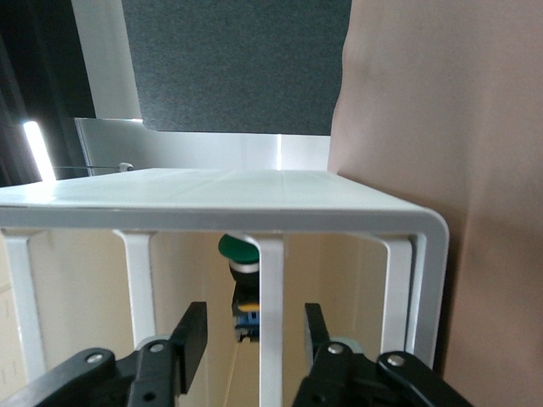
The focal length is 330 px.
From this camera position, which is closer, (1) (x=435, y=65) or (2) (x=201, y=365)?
(1) (x=435, y=65)

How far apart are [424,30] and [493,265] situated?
0.517 feet

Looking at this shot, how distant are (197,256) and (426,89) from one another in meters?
0.19

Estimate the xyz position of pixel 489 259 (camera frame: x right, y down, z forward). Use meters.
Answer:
(0.091, 0.022, 0.138)

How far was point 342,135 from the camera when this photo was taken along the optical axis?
46.9 cm

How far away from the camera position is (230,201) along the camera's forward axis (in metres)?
0.17

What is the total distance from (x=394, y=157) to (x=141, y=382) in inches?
9.08

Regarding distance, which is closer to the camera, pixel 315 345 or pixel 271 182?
pixel 315 345

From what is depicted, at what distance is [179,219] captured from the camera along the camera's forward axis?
160 millimetres

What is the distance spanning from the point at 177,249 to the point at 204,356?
141 mm

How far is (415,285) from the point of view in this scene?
17.0 centimetres

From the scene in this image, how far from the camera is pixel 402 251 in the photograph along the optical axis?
0.17 m

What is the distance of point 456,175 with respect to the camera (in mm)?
167

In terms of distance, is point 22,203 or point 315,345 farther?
point 22,203

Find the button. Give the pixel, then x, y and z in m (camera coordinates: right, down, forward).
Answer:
[241, 270], at (-0.021, 0.041, 0.210)

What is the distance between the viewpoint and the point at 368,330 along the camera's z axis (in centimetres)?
20.8

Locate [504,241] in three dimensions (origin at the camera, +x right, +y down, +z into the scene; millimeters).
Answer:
(91, 14, 129)

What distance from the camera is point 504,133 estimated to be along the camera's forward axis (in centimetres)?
13.1
